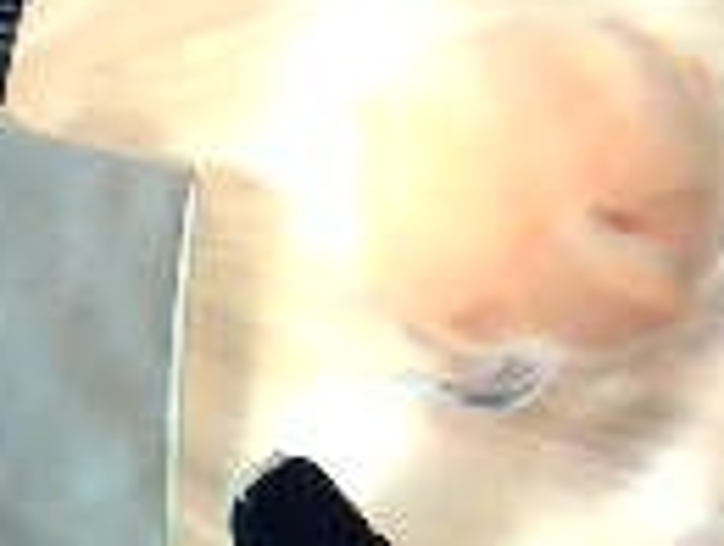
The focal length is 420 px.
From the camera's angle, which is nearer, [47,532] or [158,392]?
[47,532]

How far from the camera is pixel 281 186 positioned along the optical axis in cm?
23.3

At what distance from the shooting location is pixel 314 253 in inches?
8.85

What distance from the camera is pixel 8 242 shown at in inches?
6.03

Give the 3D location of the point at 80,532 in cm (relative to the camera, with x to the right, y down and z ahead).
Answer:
(-17.2, 16.5, 20.2)

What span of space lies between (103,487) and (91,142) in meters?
0.283

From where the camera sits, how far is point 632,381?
6.43 inches

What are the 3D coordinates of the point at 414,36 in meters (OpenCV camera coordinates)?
(0.029, -0.120, 0.198)

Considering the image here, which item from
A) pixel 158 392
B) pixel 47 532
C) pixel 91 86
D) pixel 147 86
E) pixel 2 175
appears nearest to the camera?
pixel 2 175

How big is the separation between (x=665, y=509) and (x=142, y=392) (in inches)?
11.66

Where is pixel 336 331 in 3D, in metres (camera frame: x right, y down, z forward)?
(-0.013, 0.031, 0.221)

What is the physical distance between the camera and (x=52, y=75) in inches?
14.02

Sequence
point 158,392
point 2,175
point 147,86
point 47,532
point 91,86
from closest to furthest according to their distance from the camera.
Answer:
point 2,175 → point 47,532 → point 158,392 → point 147,86 → point 91,86

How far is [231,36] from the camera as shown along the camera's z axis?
247mm

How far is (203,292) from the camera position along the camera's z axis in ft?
0.854

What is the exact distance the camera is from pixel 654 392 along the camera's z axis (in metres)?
0.159

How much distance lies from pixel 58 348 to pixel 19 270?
4.8 centimetres

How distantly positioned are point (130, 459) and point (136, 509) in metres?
0.045

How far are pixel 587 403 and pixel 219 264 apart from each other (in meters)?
0.215

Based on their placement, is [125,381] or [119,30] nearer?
[125,381]

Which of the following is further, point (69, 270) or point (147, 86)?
point (147, 86)

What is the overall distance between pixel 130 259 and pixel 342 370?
137mm

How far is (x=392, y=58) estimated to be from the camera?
0.204 m
